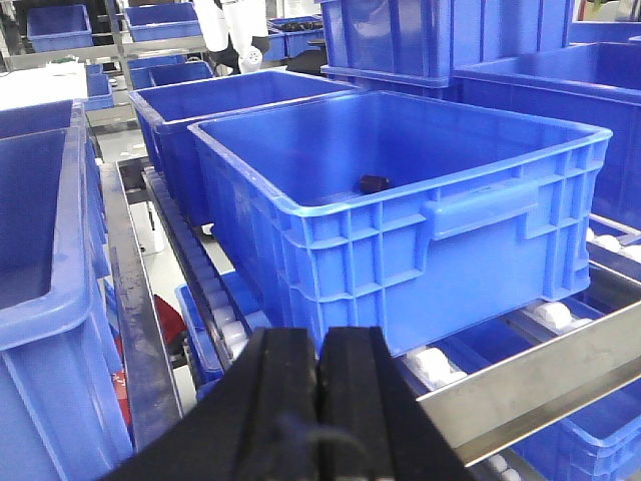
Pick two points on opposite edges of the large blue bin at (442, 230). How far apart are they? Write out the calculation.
Physical size: about 43.4 cm
Edge pixels: (209, 202), (586, 248)
Size in the image = sqrt((586 - 209)^2 + (248 - 202)^2) = 380 px
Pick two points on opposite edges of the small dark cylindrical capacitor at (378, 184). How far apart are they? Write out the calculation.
Physical size: about 4.9 cm
Edge pixels: (359, 184), (389, 184)
Size in the image = 389 - 359 = 30 px
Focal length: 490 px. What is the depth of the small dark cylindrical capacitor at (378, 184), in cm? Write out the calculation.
Distance = focal length * physical size / size in the image = 490 * 4.9 / 30 = 80.0 cm
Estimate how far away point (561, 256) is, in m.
0.488
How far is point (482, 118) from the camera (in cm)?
57.8
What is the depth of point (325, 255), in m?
0.360
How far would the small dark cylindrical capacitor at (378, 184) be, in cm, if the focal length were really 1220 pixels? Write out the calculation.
Distance = focal length * physical size / size in the image = 1220 * 4.9 / 30 = 199.3 cm
